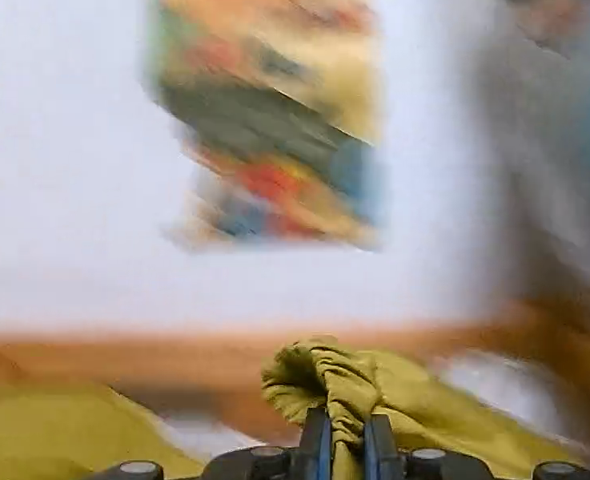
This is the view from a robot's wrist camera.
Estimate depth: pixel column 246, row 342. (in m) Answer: 0.634
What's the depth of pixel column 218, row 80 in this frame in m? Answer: 0.648
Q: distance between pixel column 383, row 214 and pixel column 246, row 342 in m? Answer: 0.209
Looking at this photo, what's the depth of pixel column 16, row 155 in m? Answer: 0.666
